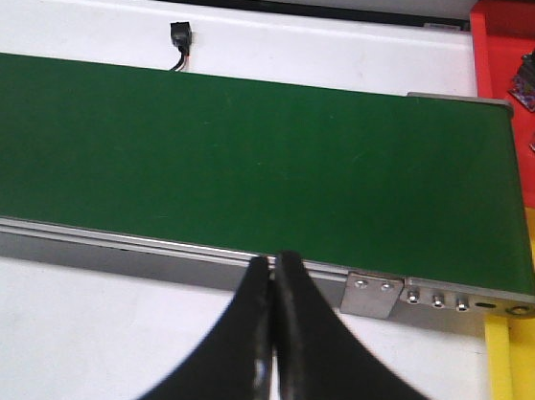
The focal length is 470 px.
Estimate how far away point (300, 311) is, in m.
0.085
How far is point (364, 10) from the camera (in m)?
0.518
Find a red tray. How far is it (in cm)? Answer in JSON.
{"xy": [506, 24], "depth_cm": 47.9}
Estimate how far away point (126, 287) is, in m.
0.348
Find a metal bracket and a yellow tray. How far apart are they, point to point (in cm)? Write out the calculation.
Metal bracket: pixel (372, 295), depth ≈ 29.8 cm
Yellow tray: pixel (523, 345), depth ≈ 31.8 cm
Difference in the image plane ≈ 11.2 cm
Depth difference = 31.8 - 29.8 = 2.0 cm
Straight-line distance = √(difference in the image plane² + depth difference²) = √(11.2² + 2.0²) = 11.4 cm
